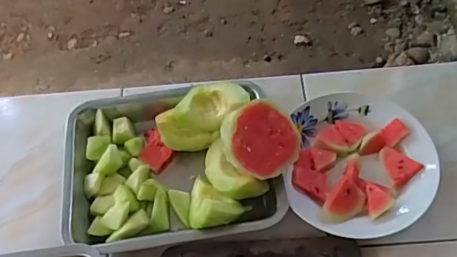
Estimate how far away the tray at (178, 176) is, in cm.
64.7
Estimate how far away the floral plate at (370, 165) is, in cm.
65.3
